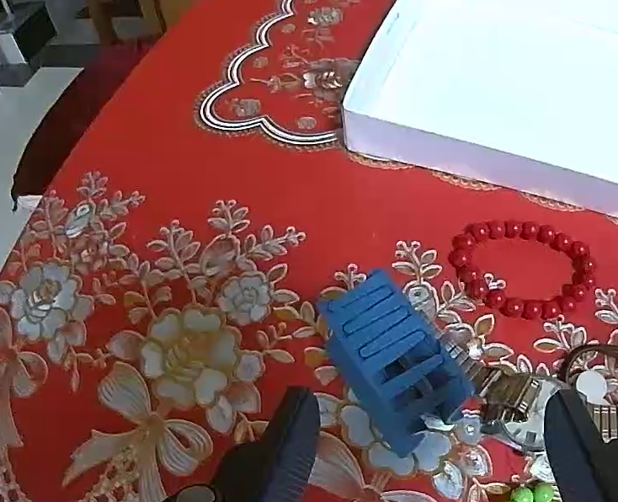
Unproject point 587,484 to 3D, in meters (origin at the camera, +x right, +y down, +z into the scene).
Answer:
(0.048, 0.042, 0.076)

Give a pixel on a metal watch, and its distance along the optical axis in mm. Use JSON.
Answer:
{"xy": [519, 401], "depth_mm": 187}

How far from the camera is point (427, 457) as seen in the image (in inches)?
7.88

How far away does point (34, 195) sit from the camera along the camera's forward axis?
0.78 metres

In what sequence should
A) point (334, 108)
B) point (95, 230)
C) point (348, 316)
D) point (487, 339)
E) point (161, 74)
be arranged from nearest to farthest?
point (348, 316) < point (487, 339) < point (95, 230) < point (334, 108) < point (161, 74)

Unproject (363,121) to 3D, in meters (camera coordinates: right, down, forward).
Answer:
(0.027, -0.069, 0.270)

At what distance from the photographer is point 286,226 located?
0.895 feet

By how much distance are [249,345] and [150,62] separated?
0.25 meters

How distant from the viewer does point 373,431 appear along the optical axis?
0.21 m

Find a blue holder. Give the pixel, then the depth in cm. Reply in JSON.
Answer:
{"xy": [395, 355], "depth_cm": 17.9}

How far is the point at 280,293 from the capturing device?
25.2 centimetres

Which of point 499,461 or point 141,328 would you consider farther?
point 141,328

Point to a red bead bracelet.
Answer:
[519,269]

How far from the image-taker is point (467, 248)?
0.805 ft

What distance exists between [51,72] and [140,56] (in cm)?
112.5

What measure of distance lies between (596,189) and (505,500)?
162 millimetres

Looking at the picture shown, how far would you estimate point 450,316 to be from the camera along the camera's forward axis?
0.23 m

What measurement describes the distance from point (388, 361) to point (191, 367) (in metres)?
0.10

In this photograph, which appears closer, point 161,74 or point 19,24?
point 161,74

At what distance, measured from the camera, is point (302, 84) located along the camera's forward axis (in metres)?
0.33
